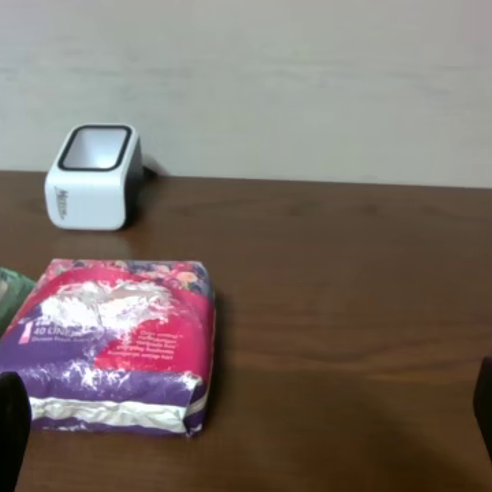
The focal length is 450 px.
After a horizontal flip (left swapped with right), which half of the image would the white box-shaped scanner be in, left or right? Right.
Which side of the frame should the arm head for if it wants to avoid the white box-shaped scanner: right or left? Right.
